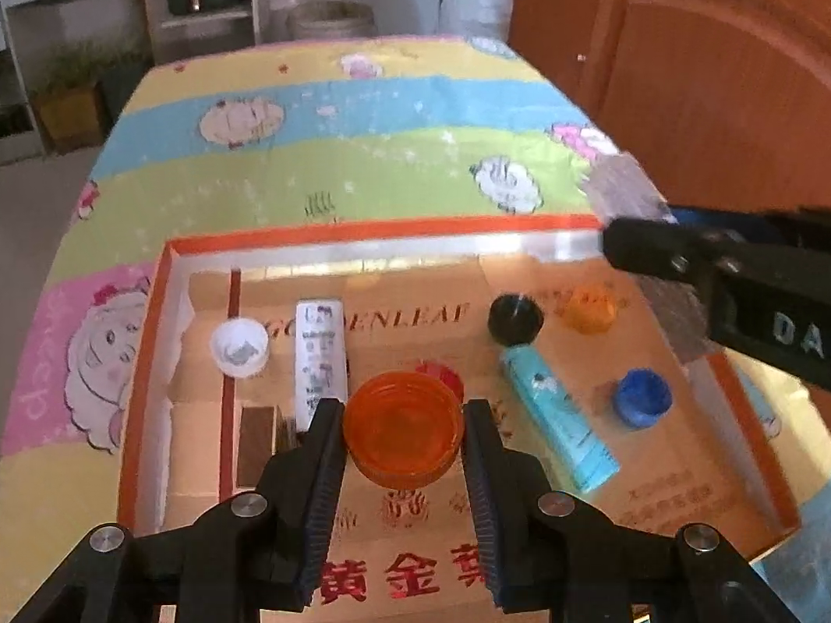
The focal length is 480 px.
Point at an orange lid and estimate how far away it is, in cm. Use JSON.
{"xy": [404, 421], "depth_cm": 11.8}
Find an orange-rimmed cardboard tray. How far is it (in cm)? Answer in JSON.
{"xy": [400, 607], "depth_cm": 15.5}
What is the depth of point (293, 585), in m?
0.065
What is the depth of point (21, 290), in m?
0.937
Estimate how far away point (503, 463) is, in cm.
9.4
